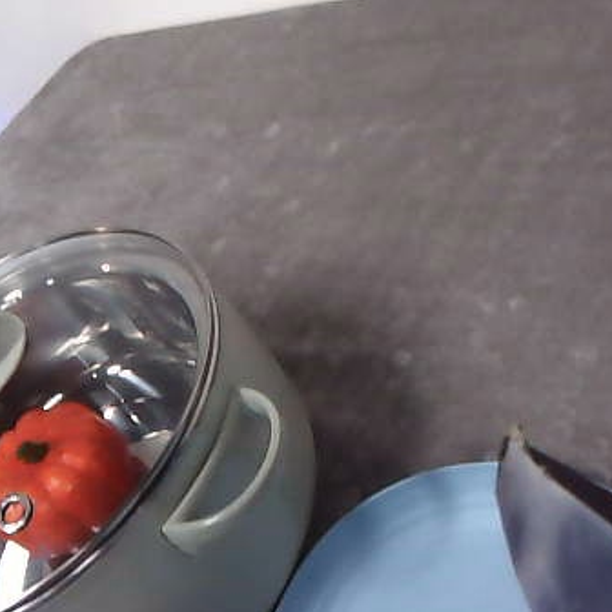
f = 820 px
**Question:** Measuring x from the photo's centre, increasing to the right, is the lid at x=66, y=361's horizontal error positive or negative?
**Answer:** Negative

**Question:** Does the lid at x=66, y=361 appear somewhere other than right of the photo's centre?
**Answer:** Yes

